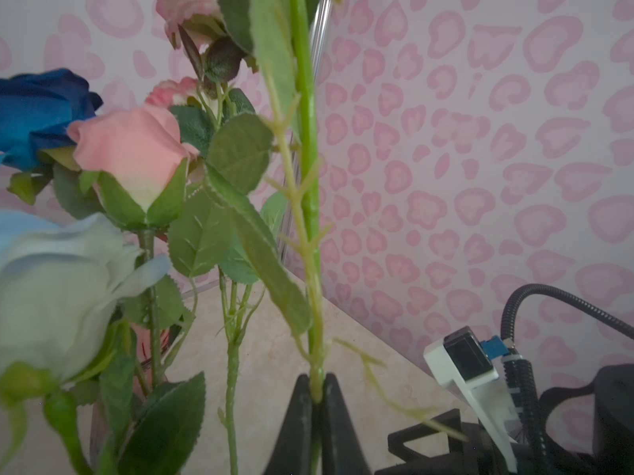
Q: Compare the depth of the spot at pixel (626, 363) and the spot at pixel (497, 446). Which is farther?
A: spot at pixel (626, 363)
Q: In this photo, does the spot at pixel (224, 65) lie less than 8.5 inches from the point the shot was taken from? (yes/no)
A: Yes.
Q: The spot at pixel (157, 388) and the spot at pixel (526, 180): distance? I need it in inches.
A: 23.8
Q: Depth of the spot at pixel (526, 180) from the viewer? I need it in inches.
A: 19.2
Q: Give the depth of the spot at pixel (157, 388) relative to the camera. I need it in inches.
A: 5.1
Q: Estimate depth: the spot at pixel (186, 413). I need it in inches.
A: 4.9
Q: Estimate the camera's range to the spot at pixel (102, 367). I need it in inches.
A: 3.9
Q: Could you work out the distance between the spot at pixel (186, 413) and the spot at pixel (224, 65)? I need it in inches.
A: 7.2
